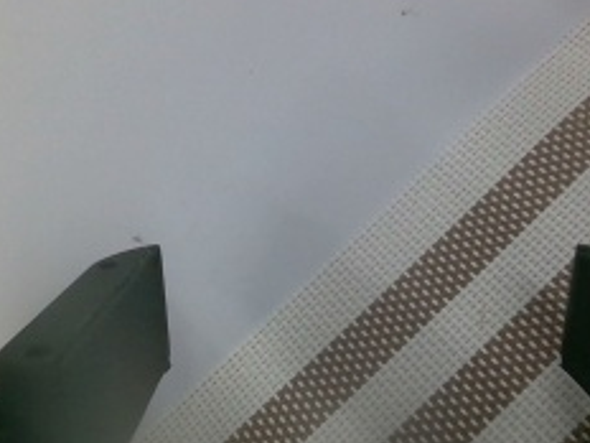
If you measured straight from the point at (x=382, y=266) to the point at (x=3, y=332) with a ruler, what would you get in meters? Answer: 0.098 m
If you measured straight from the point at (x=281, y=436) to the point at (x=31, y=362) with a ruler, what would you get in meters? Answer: 0.067 m
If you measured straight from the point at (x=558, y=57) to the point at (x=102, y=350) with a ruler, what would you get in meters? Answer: 0.119 m
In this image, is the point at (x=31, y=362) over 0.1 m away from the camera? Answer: no
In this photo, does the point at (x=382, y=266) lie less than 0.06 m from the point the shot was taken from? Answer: no
